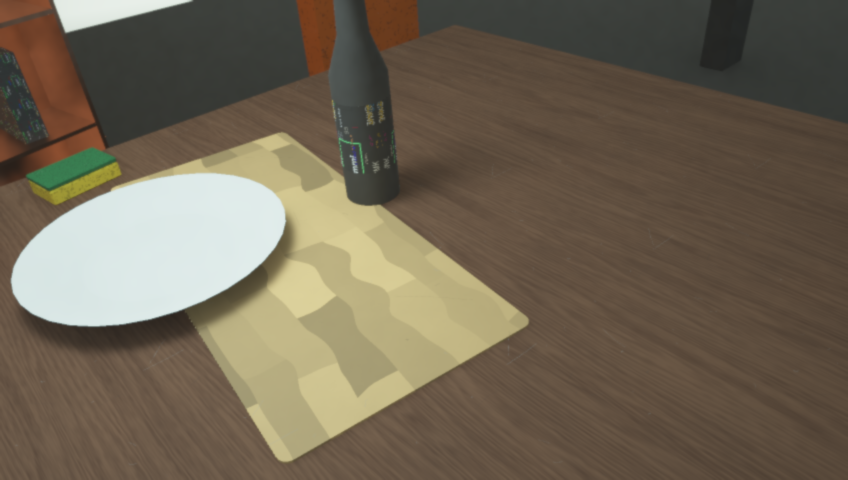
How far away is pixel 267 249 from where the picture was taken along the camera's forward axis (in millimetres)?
612

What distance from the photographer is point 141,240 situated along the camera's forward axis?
67.2 centimetres

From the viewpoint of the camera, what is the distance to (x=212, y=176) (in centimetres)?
73.7

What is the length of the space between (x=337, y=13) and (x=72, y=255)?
35.4 cm

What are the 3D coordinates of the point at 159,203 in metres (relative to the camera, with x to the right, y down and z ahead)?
(-0.291, -0.040, 0.720)

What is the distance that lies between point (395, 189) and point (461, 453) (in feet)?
1.119

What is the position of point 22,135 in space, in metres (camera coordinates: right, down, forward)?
(-0.954, -0.248, 1.553)

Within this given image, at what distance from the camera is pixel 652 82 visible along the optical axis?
3.073 ft

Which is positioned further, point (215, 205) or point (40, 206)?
point (40, 206)

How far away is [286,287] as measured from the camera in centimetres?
59.9

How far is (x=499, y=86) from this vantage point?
962 mm

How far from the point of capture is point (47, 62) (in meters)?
1.641

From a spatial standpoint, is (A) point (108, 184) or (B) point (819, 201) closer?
(B) point (819, 201)

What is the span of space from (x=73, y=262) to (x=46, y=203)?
0.167 meters

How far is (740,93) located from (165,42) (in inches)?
130.03

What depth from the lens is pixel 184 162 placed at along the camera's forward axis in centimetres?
82.6

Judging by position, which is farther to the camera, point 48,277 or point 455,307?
point 48,277

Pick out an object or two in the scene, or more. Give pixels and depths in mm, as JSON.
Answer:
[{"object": "plate", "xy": [148, 249], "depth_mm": 658}]
